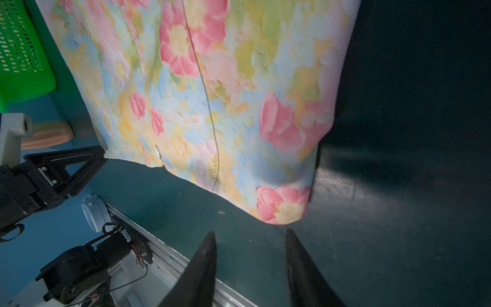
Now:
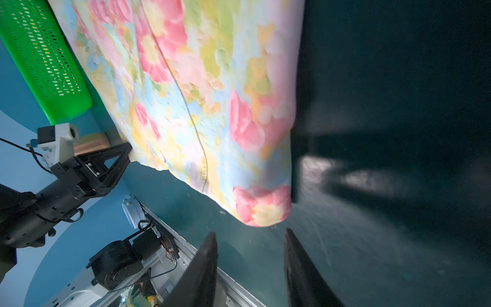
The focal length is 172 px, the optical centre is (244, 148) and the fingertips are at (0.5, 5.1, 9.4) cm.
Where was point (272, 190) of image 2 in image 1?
[299, 190]
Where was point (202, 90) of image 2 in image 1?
[229, 89]
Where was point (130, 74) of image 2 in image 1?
[128, 60]
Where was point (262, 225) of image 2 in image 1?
[283, 223]
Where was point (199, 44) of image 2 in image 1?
[237, 44]
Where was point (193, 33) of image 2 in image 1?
[232, 32]
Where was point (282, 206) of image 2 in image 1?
[303, 205]
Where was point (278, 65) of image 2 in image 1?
[329, 76]
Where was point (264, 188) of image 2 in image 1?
[293, 188]
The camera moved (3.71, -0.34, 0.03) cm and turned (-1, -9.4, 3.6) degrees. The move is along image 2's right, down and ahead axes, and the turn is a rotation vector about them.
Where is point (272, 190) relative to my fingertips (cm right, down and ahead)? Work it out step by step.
Same point in image 1: (299, 190)
Lens distortion: small
Without the rotation = (299, 190) rotated by (1, 9.4, -3.6) degrees = (335, 185)
Shift in x = 335 - 272 = 63 px
Pixels from centre = 335 - 244 = 91 px
Depth = (focal length · move right - pixels from centre · move ahead) / shift = (172 · 3.71 - 91 · 0.03) / 63 = (638.12 - 2.73) / 63 = 635.39 / 63 = 10.1 cm
Right of the camera ≈ 1.6 cm
Down from the camera ≈ 2.3 cm
Offset = (right, down, depth) - fingertips = (1.6, 2.3, 10.1) - (0.5, 5.1, 9.4) = (1.1, -2.8, 0.7) cm
If I closed now, would that point be between the fingertips? no
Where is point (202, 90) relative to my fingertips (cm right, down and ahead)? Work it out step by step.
Same point in image 1: (229, 89)
Lens distortion: small
Without the rotation = (229, 89) rotated by (1, 9.4, -3.6) degrees = (253, 86)
Shift in x = 253 - 202 = 51 px
Pixels from centre = 253 - 244 = 9 px
Depth = (focal length · move right - pixels from centre · move ahead) / shift = (172 · 3.71 - 9 · 0.03) / 51 = (638.12 - 0.27) / 51 = 637.85 / 51 = 12.5 cm
Right of the camera ≈ -3.1 cm
Down from the camera ≈ -3.9 cm
Offset = (right, down, depth) - fingertips = (-3.1, -3.9, 12.5) - (0.5, 5.1, 9.4) = (-3.6, -9.0, 3.1) cm
If I closed now, would that point be between the fingertips? no
